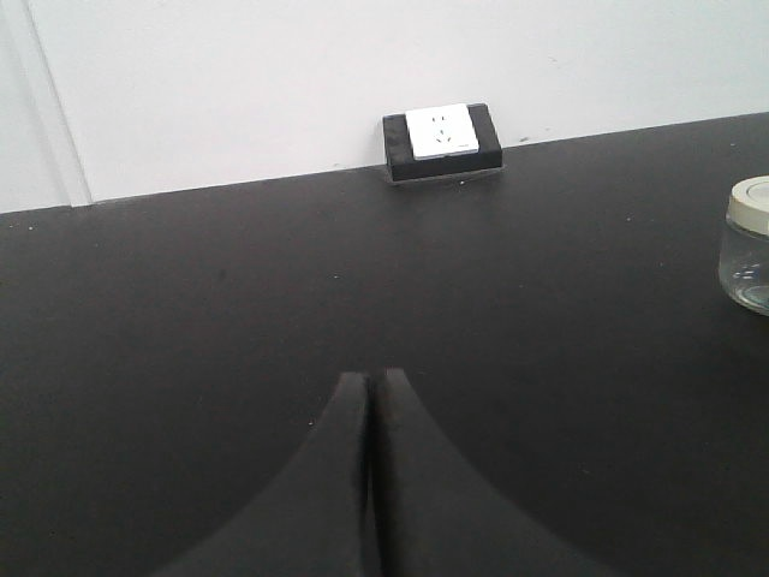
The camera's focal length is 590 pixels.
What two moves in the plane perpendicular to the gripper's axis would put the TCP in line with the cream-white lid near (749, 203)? Move the gripper 25.2 centimeters to the right and 3.9 centimeters down.
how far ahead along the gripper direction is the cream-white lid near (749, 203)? I'd say 27.4 centimeters.
